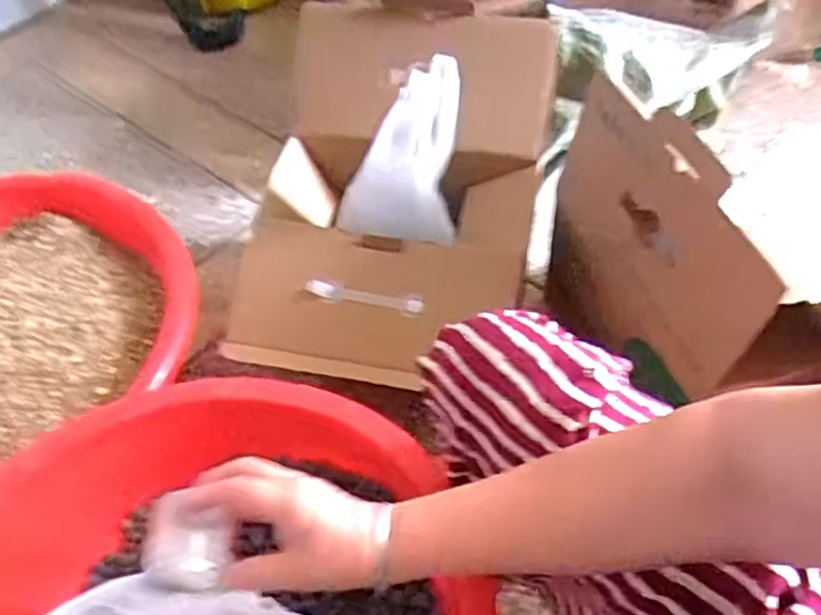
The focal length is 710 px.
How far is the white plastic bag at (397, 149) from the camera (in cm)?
94.5
